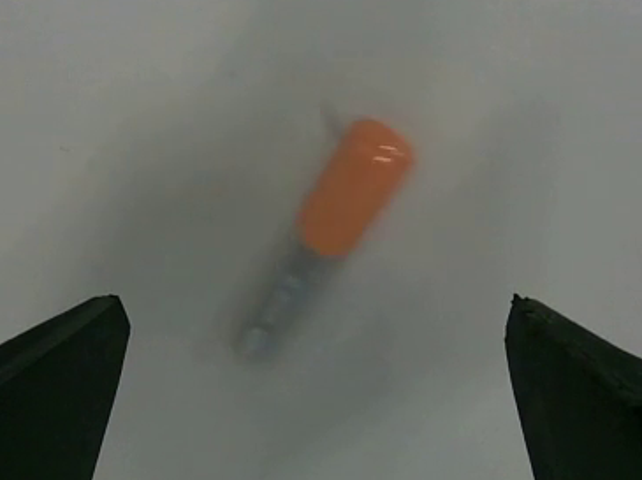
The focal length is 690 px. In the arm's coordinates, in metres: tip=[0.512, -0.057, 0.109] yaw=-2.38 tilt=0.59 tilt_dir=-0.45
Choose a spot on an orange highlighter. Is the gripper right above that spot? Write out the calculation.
Orange highlighter: at (363, 174)
Where the gripper would land: (374, 210)
Offset right in the image ≈ -0.004 m
Offset up in the image ≈ 0.012 m
Image right, in the arm's axes = (cos(yaw), sin(yaw)) = (cos(-2.38), sin(-2.38)) = (-0.724, -0.690)
Image up, in the arm's axes = (-sin(yaw), cos(yaw)) = (0.690, -0.724)
Move = offset right × image right + offset up × image up = -0.004 × (-0.724, -0.690) + 0.012 × (0.690, -0.724) = (0.011, -0.006) m
Goal = tip + move = (0.512, -0.057) + (0.011, -0.006) = (0.523, -0.063) m
Distance to move = √(0.011² + (-0.006)²) = 0.013 m
Lined up (within 0.02 m)? 0.013 < 0.02, so yes
